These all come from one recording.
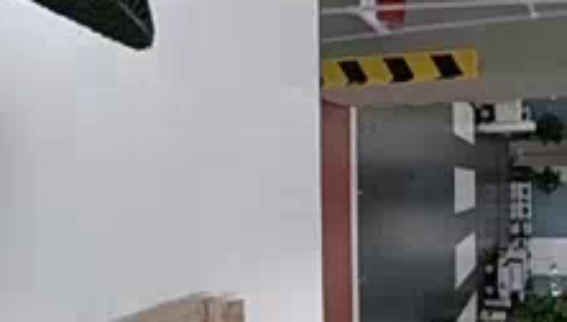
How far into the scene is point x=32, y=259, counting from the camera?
The distance from the camera to point x=32, y=259 is 0.9 feet.
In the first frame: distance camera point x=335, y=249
Point x=335, y=249 is at a depth of 9.4 feet.
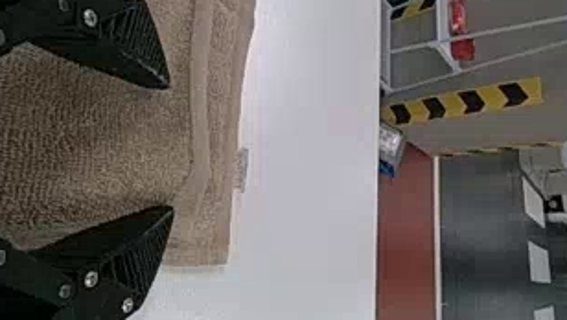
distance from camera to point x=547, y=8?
Point x=547, y=8 sits 5.7 feet from the camera.
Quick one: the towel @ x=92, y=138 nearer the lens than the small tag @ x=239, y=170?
Yep.
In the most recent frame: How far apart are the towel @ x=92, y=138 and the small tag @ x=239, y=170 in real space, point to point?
The direct distance between the towel @ x=92, y=138 and the small tag @ x=239, y=170 works out to 0.3 feet.
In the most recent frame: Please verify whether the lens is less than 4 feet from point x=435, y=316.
Nope.
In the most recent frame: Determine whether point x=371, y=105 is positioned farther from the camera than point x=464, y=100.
Nope.
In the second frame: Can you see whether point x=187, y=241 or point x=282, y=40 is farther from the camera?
As for point x=187, y=241 and point x=282, y=40, the farther away is point x=282, y=40.
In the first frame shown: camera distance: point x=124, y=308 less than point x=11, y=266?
Nope.
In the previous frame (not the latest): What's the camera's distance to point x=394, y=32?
From the lens, point x=394, y=32 is about 6.7 feet away.
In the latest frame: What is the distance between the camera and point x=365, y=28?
The image puts point x=365, y=28 at a depth of 1.3 feet.
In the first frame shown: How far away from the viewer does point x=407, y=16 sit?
The camera depth at point x=407, y=16 is 6.9 feet.
